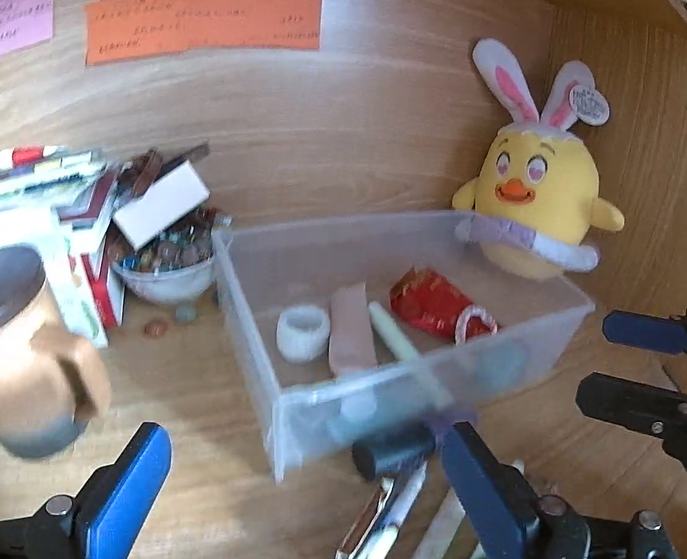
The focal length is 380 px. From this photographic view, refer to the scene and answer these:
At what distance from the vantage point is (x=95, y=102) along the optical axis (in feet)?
0.821

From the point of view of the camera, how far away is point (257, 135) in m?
0.335

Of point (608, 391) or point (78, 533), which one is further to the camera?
point (608, 391)

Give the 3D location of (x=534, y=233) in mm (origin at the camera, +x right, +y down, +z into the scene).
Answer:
(185, -49, 334)

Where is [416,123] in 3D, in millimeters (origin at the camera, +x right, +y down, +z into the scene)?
(83, -174, 394)

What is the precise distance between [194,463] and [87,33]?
344 millimetres

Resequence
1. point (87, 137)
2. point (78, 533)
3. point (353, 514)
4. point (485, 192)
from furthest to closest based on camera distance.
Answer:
1. point (485, 192)
2. point (87, 137)
3. point (353, 514)
4. point (78, 533)

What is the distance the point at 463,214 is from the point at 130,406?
333 mm

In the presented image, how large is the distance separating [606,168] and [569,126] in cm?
6.9

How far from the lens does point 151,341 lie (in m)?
0.268

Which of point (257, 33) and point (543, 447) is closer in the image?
point (543, 447)

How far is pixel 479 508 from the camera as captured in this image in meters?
0.074

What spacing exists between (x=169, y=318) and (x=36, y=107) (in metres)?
0.233

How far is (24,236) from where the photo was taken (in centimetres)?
16.3

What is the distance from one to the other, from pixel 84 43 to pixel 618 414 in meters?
0.420

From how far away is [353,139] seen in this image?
37.7 cm

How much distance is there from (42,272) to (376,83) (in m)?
0.337

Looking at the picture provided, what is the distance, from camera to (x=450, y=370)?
197 millimetres

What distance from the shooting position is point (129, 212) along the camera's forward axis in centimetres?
24.8

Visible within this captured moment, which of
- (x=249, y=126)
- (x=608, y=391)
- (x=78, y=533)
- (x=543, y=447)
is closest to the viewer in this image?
(x=78, y=533)

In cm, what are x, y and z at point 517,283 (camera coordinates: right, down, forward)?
(16.1, 0.0, 32.4)

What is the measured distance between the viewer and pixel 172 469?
7.23 inches

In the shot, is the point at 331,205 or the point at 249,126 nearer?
the point at 249,126
